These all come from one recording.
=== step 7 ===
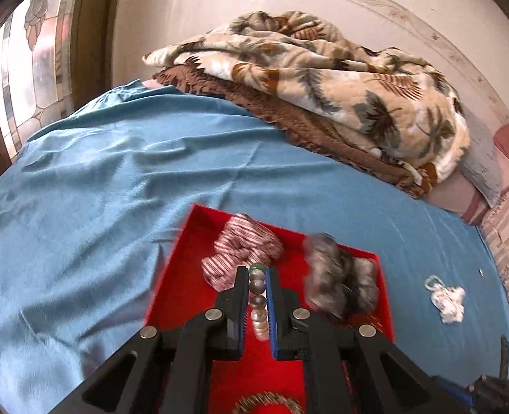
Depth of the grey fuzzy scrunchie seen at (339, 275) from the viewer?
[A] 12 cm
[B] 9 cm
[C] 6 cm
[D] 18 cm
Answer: [D] 18 cm
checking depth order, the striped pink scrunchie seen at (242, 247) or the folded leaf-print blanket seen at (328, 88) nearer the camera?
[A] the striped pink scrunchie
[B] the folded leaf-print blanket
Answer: [A] the striped pink scrunchie
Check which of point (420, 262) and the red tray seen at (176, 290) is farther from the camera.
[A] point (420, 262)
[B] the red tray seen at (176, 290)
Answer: [A] point (420, 262)
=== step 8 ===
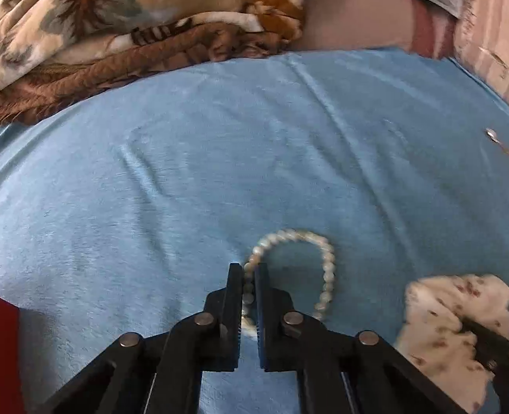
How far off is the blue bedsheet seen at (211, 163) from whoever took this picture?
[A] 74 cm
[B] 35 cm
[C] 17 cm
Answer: [C] 17 cm
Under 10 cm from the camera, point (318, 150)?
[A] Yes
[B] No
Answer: [B] No
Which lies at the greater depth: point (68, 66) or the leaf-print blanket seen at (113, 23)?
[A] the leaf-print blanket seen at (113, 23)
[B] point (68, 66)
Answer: [B] point (68, 66)
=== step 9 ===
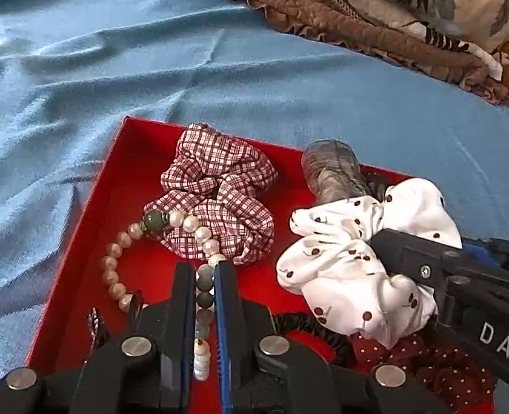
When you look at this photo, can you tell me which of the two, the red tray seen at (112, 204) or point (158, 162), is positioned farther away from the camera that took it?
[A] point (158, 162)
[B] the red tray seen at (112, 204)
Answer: [A] point (158, 162)
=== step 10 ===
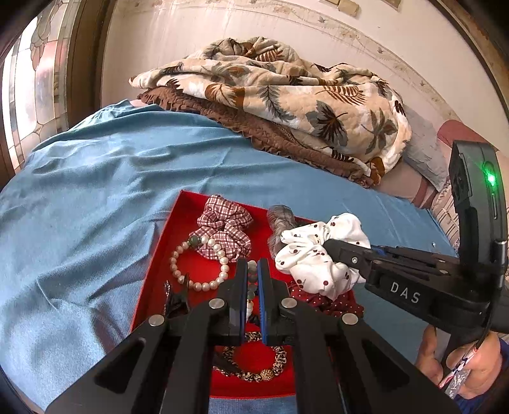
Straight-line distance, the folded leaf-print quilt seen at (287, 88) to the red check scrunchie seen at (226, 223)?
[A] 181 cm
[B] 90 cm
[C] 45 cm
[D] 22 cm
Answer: [C] 45 cm
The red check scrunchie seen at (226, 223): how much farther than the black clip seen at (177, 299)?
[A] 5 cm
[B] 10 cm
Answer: [B] 10 cm
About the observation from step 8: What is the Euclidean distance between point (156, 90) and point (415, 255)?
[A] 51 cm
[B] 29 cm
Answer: [B] 29 cm
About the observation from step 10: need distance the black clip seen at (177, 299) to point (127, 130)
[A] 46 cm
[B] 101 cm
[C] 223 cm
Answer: [A] 46 cm
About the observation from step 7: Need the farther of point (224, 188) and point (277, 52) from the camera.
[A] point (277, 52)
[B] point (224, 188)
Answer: [A] point (277, 52)
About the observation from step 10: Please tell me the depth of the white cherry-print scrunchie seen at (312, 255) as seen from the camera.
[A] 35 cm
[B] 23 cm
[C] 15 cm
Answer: [C] 15 cm
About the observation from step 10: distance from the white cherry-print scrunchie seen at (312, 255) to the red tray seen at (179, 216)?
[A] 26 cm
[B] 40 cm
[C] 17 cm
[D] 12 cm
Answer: [C] 17 cm
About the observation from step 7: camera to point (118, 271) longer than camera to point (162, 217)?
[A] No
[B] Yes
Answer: [A] No
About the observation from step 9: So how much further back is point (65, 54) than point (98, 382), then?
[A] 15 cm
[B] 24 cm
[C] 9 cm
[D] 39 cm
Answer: [B] 24 cm
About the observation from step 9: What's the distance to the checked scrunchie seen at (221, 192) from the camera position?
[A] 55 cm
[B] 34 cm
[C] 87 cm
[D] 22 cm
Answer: [D] 22 cm
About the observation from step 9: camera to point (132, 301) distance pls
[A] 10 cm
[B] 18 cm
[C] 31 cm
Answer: [B] 18 cm
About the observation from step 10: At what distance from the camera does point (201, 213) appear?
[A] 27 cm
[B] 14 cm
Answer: [A] 27 cm
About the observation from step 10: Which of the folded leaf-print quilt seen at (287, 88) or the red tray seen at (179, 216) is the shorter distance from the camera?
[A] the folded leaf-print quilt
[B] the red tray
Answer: [B] the red tray
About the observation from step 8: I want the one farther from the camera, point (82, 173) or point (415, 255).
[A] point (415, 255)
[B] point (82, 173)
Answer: [B] point (82, 173)
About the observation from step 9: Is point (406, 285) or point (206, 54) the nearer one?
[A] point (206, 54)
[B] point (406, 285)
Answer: [B] point (406, 285)
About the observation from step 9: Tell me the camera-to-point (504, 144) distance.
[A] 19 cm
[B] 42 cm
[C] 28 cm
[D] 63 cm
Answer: [B] 42 cm
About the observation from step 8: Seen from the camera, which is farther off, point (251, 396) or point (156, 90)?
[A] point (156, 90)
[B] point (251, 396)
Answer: [A] point (156, 90)
